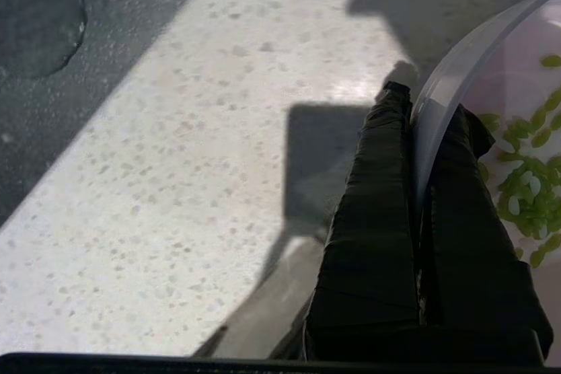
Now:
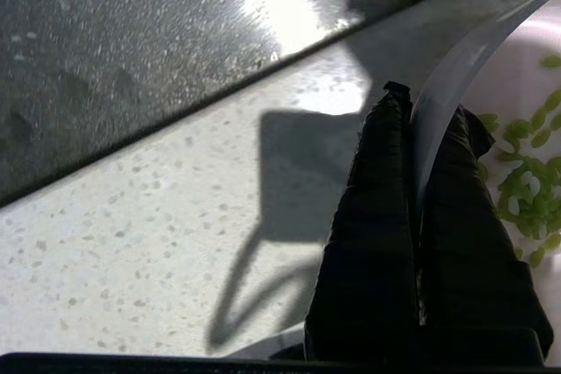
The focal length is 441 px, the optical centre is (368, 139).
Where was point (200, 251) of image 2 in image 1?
[58, 336]
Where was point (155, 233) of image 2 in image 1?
[15, 333]
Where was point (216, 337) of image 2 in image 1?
out of view
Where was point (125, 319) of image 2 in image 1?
out of view
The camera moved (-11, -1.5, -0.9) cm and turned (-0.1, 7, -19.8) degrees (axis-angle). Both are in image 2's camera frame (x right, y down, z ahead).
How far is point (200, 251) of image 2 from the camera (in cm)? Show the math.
Match in image 1: (58, 336)
Lens distortion: small
Corrected for the turn = (58, 336) rotated by (0.1, -7, 19.8) degrees = (-86, 218)
Parallax in x = -86 − 200 = -286 px
Pixels from centre = -86 − 368 = -454 px
Depth = (focal length × move right − pixels from centre × move ahead) / parallax = (441 × (-11) − (-454) × (-0.9)) / (-286) = (-4851 − 408.6) / (-286) = -5259.6 / (-286) = 18.4 cm
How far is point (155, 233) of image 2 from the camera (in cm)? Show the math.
Match in image 1: (15, 333)
Lens distortion: small
Corrected for the turn = (15, 333) rotated by (0.1, -7, 19.8) degrees = (-136, 199)
Parallax in x = -136 − 155 = -291 px
Pixels from centre = -136 − 368 = -504 px
Depth = (focal length × move right − pixels from centre × move ahead) / parallax = (441 × (-11) − (-504) × (-0.9)) / (-291) = (-4851 − 453.6) / (-291) = -5304.6 / (-291) = 18.2 cm
